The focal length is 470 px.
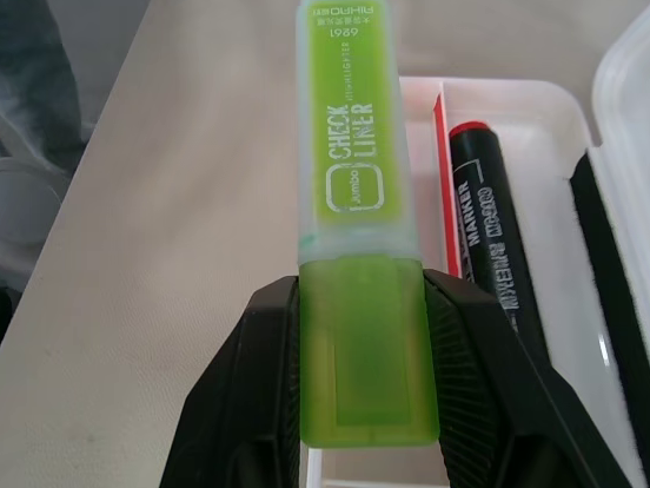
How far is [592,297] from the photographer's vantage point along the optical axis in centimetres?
15.0

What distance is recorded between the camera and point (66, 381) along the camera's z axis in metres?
0.13

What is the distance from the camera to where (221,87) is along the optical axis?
192mm

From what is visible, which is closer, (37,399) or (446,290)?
(446,290)

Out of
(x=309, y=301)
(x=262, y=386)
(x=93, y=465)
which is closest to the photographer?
(x=262, y=386)

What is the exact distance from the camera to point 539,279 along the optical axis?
0.498 feet

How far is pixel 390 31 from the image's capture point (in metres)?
0.12

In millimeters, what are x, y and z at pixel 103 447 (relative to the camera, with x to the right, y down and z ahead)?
(-61, 56, 124)

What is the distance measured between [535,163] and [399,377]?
123mm

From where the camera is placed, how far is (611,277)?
0.14 m

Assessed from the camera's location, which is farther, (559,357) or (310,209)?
(559,357)

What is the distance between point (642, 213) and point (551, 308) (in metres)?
0.04

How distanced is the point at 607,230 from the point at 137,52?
19.9 cm

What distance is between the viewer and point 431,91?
0.581 ft

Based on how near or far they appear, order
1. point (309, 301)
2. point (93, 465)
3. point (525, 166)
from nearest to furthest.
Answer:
1. point (309, 301)
2. point (93, 465)
3. point (525, 166)

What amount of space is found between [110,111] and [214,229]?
2.95 inches

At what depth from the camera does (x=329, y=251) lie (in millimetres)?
92

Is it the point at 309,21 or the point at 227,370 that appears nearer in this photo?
the point at 227,370

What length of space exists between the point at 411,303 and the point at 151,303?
0.302ft

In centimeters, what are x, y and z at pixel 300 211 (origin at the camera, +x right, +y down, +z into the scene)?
(-0.5, -0.7, 9.9)

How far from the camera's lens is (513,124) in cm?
17.9

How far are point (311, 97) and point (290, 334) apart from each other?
2.37 inches

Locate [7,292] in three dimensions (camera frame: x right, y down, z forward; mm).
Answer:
(-203, 31, 292)
